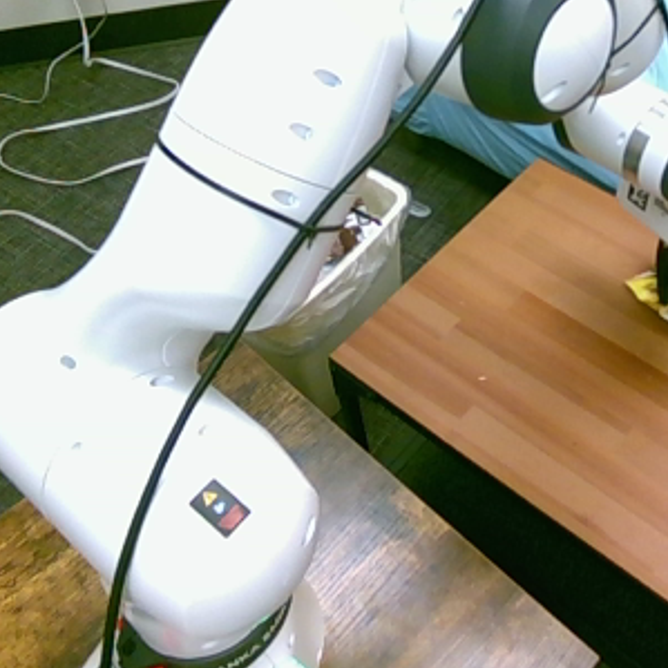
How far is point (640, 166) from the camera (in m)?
0.835
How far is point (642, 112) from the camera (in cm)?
83.4
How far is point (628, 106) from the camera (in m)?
0.843
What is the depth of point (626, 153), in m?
0.840
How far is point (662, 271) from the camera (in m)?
1.054
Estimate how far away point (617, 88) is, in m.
0.660
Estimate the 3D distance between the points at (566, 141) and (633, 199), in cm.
19.1
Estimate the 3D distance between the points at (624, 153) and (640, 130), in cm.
2.7
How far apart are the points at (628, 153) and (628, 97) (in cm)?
5.6
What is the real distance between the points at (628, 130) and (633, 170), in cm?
4.0
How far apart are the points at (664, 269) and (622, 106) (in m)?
0.280
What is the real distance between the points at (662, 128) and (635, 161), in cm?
4.1
